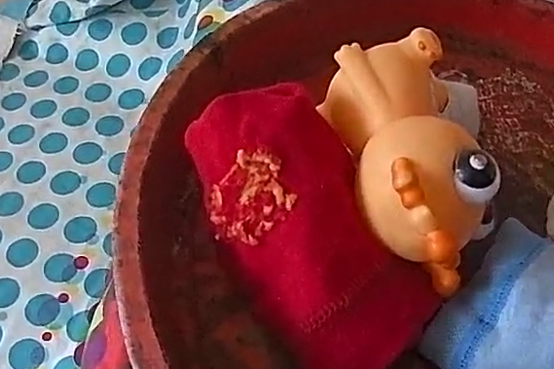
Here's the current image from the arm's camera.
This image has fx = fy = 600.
Am I right that the red cloth at x=342, y=301 is wider than 4.2 in? Return a boolean.
=> False
What length does the red cloth at x=342, y=301 have?
=> 3.9 in.
